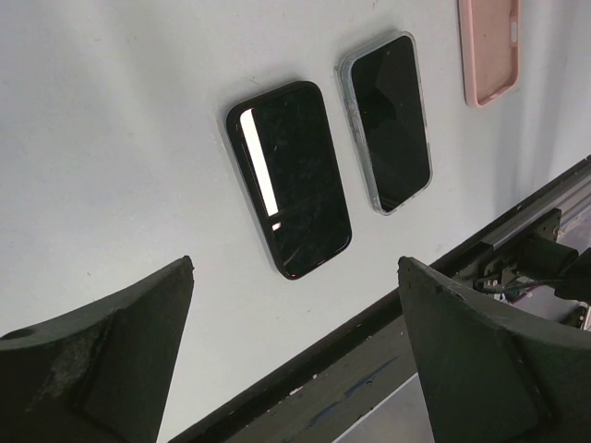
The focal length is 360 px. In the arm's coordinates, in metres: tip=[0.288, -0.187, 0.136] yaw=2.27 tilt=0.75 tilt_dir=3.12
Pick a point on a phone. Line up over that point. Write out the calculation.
Phone: pixel (278, 129)
Spot straight below the gripper: (199, 198)
Error right in the picture ~ 0.058 m
Error up in the picture ~ 0.044 m
Picture right, in the arm's axes = (cos(yaw), sin(yaw)) = (cos(2.27), sin(2.27)) = (-0.644, 0.765)
Picture up, in the arm's axes = (-sin(yaw), cos(yaw)) = (-0.765, -0.644)
Move = error right * picture right + error up * picture up = 0.058 * (-0.644, 0.765) + 0.044 * (-0.765, -0.644) = (-0.071, 0.016) m
Target = tip + move = (0.288, -0.187) + (-0.071, 0.016) = (0.217, -0.171) m
Distance to move = sqrt((-0.071)**2 + 0.016**2) = 0.073 m
Already lined up (within 0.02 m)? 0.073 >= 0.02, so no
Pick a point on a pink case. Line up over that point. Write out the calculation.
Pink case: pixel (489, 22)
Spot straight below the gripper: (199, 198)
Error right in the picture ~ 0.301 m
Error up in the picture ~ 0.133 m
Picture right, in the arm's axes = (cos(yaw), sin(yaw)) = (cos(2.27), sin(2.27)) = (-0.644, 0.765)
Picture up, in the arm's axes = (-sin(yaw), cos(yaw)) = (-0.765, -0.644)
Move = error right * picture right + error up * picture up = 0.301 * (-0.644, 0.765) + 0.133 * (-0.765, -0.644) = (-0.296, 0.145) m
Target = tip + move = (0.288, -0.187) + (-0.296, 0.145) = (-0.008, -0.042) m
Distance to move = sqrt((-0.296)**2 + 0.145**2) = 0.330 m
Already lined up (within 0.02 m)? 0.330 >= 0.02, so no
